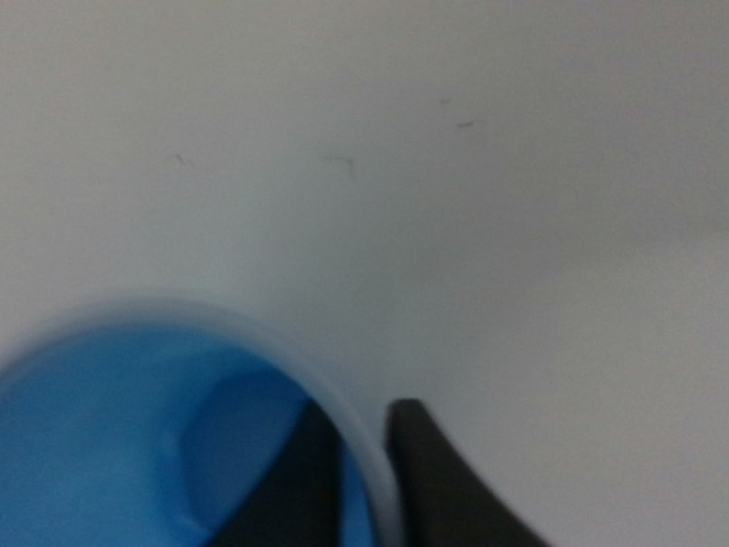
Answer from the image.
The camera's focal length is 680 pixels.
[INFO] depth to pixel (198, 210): 6.3 inches
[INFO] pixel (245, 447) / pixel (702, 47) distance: 5.4 inches
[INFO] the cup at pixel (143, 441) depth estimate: 6.2 inches
